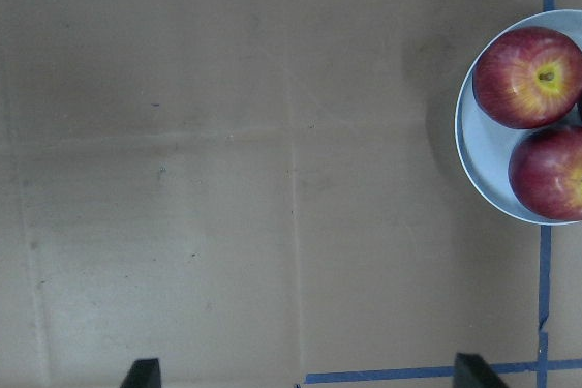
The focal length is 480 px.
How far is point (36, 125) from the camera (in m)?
0.433
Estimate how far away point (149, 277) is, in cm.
45.3
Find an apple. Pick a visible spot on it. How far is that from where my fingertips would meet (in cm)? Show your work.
Where the fingertips would meet: at (304, 369), depth ≈ 16.0 cm
Apple: at (529, 75), depth ≈ 35.4 cm
Forward = object depth - fingertip depth = 35.4 - 16.0 = 19.4 cm
Right of the fingertips ≈ 18.1 cm
Down from the fingertips ≈ -14.7 cm
Distance = √(forward² + right² + down²) = √(19.4² + 18.1² + (-14.7)²) = 30.3 cm
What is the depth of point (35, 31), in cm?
42.1
